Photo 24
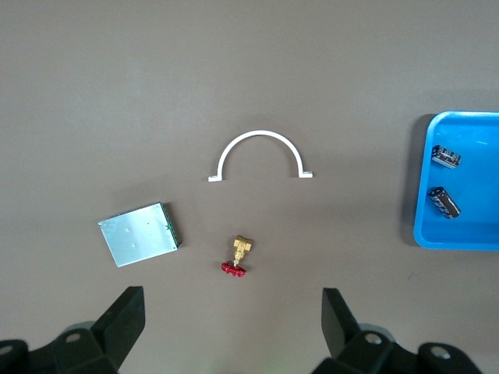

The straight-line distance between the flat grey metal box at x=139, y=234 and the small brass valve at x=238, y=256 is 0.198 m.
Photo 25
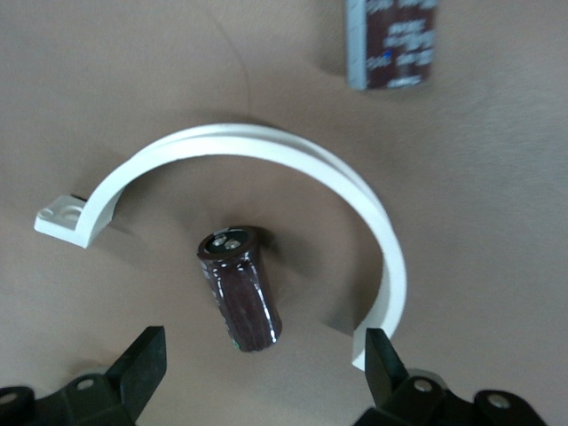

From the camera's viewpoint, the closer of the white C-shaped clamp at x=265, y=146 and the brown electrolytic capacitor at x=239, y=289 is the white C-shaped clamp.
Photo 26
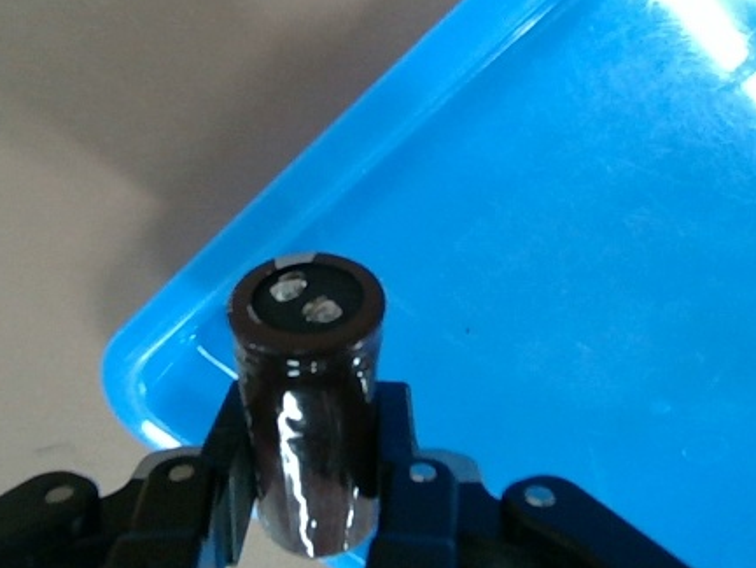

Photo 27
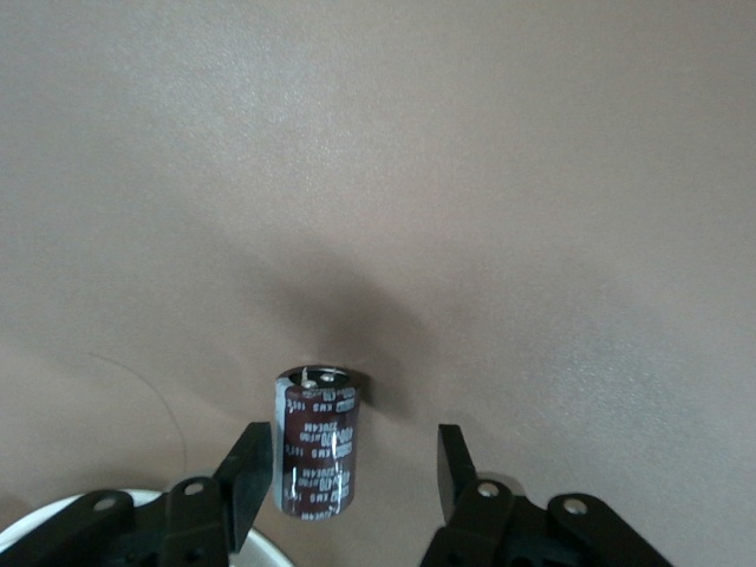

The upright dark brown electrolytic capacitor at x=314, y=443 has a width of 0.028 m.
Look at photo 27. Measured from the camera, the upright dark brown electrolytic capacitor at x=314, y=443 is 0.150 m away.
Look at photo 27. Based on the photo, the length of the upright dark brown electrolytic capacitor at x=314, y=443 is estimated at 0.053 m.
